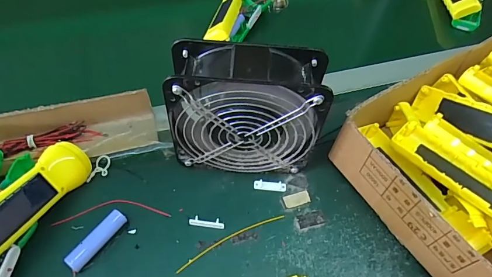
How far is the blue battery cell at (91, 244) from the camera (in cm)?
35.2
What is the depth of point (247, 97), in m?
0.335
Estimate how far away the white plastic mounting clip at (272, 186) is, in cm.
40.2
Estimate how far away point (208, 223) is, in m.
0.370
